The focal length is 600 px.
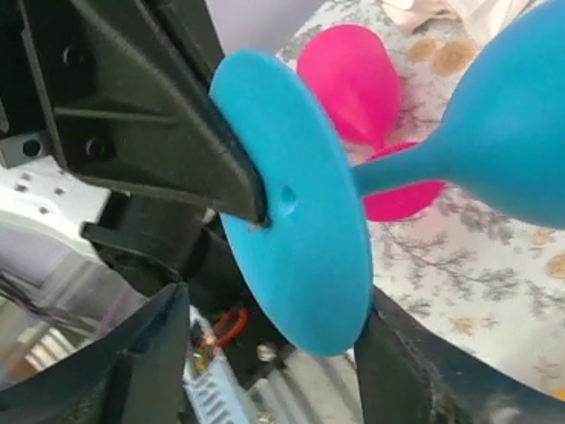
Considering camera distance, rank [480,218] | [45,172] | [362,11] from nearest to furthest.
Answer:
[480,218]
[45,172]
[362,11]

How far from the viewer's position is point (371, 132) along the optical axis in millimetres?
476

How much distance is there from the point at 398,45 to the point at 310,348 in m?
0.48

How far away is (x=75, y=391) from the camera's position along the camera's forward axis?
82 millimetres

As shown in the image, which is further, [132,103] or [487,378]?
[132,103]

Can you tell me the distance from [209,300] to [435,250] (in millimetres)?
191

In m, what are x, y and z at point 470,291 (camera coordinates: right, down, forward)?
(0.123, 0.052, 0.393)

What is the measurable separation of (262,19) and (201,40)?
1.993 ft

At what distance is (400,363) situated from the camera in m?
0.10

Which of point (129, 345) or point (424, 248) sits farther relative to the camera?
point (424, 248)

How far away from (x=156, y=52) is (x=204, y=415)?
1.260ft

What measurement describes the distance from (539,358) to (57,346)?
578 mm

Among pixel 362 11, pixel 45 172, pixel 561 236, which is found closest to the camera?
pixel 561 236

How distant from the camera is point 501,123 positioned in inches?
6.19

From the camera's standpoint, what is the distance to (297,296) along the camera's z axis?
14.6 centimetres

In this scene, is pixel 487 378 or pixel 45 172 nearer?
pixel 487 378

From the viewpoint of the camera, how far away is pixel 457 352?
10.0 cm

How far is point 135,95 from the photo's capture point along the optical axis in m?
0.17

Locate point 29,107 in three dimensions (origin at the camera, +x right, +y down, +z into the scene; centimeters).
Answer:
(-8.4, -3.5, 19.8)

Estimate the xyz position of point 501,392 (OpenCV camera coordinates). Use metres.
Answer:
(0.030, 0.025, 0.082)

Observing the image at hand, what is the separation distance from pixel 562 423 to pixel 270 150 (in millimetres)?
94

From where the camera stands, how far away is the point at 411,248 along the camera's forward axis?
443 mm

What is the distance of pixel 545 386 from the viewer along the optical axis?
333 millimetres
